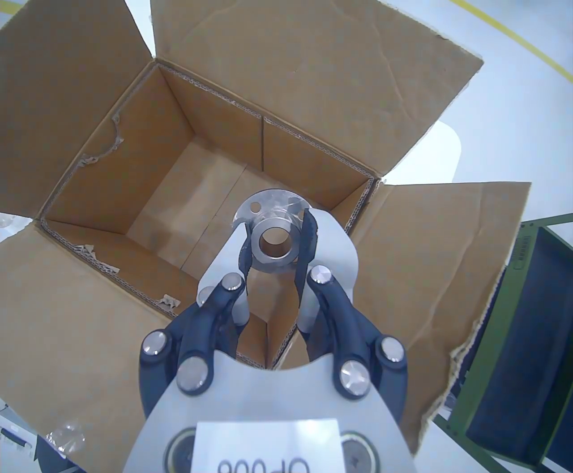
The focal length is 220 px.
depth to the open box at <202, 121>: 334 millimetres
the metal flange at <266, 202> depth from viewpoint: 133 millimetres
estimated depth of point <168, 40>: 221 millimetres
depth separation point <329, 314> to point <105, 19>: 115 millimetres
the open box at <202, 121> to point <168, 40> straight line: 119 millimetres
viewer distance to point <201, 344>: 64 millimetres
